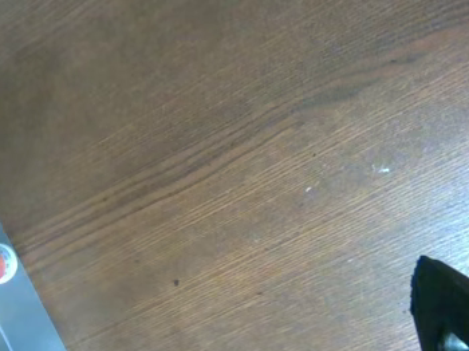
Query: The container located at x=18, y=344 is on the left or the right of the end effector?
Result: left
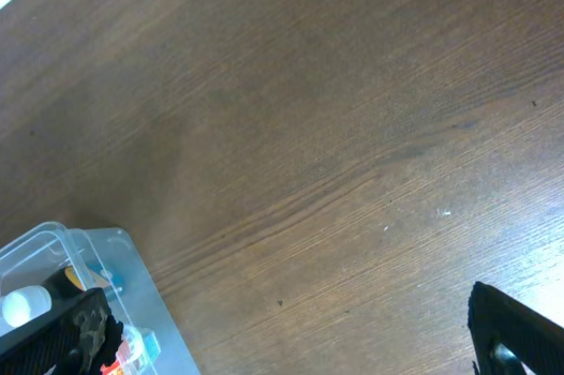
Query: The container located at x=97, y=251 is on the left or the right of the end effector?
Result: left
